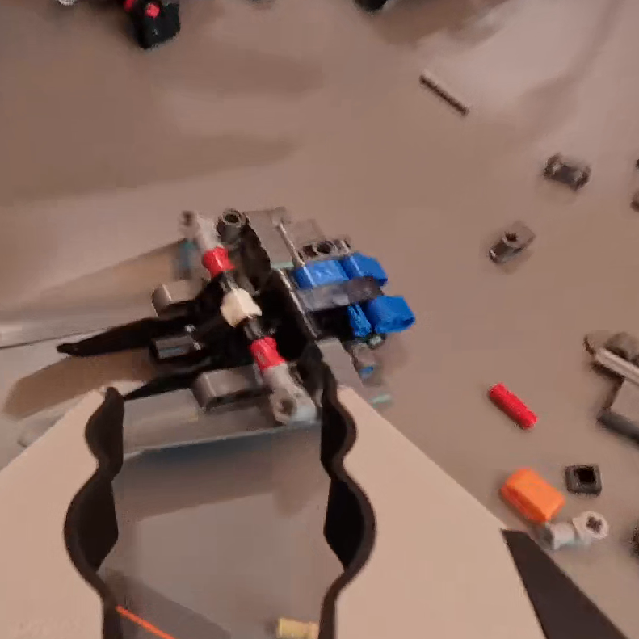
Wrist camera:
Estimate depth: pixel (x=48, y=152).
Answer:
226 mm
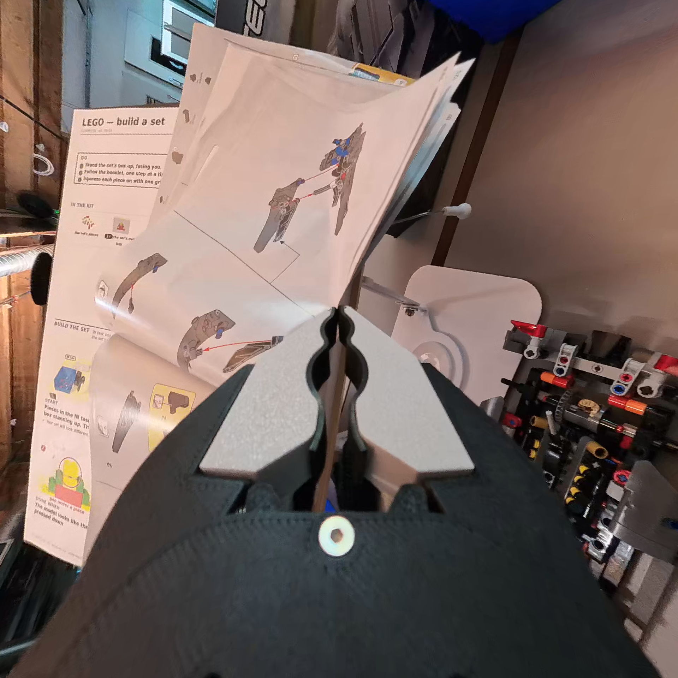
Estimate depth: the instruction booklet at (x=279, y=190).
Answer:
203 mm
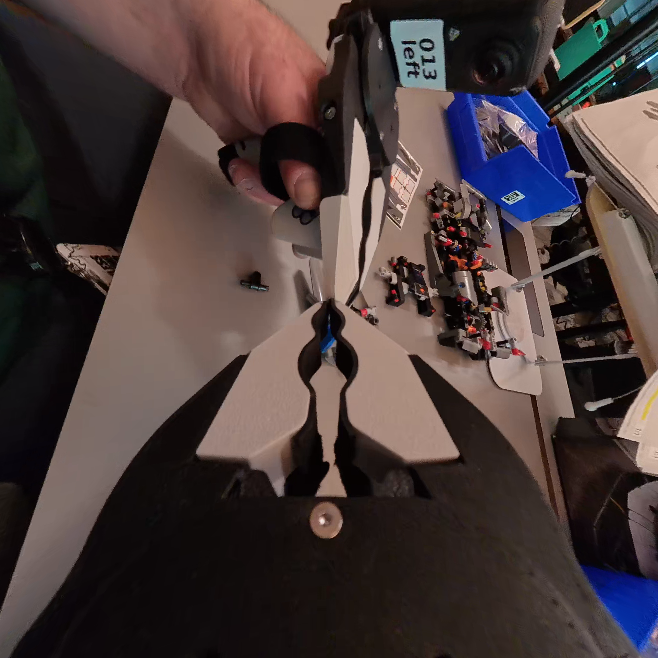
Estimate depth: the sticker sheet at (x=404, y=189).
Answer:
410 mm
